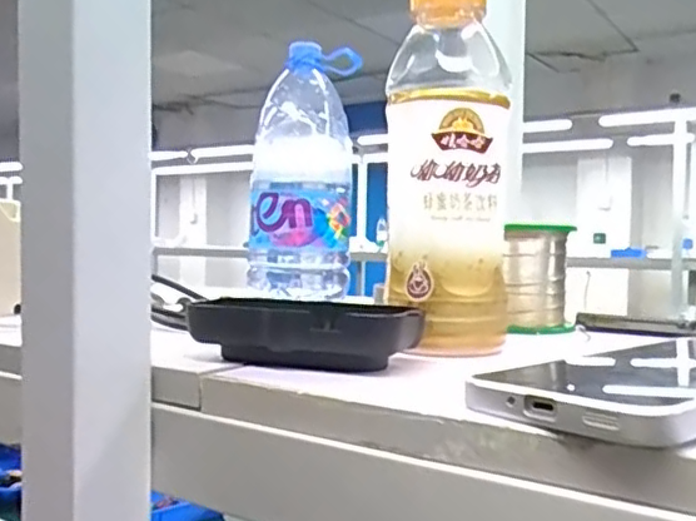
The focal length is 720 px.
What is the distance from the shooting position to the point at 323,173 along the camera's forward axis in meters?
0.733

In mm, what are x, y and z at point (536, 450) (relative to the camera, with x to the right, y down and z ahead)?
(60, 60, 229)

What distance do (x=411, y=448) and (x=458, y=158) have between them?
16.3 cm

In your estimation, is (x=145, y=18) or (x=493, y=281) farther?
(x=493, y=281)

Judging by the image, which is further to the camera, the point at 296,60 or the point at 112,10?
the point at 296,60

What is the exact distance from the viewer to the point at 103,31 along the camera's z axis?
29.2 centimetres

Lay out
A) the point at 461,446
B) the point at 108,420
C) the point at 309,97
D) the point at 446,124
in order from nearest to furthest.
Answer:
1. the point at 461,446
2. the point at 108,420
3. the point at 446,124
4. the point at 309,97

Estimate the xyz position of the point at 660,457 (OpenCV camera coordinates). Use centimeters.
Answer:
(9.0, 5.7, 20.9)

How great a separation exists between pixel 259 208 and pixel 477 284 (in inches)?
13.15

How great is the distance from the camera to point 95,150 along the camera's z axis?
0.295 meters

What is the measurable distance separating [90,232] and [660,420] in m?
0.224

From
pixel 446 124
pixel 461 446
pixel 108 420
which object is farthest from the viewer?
pixel 446 124

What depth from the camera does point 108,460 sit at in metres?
0.307

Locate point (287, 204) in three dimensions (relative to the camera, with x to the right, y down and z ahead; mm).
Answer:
(-55, -50, 654)

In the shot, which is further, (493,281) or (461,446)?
(493,281)

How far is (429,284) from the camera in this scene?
1.190ft

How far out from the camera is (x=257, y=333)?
33.1cm

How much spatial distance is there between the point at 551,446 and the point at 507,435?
0.56 inches

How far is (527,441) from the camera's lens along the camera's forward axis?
22.9cm

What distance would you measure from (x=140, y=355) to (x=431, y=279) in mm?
144

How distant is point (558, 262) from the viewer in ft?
1.562

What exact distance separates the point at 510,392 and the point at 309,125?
0.492 metres

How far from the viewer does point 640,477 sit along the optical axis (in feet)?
0.697
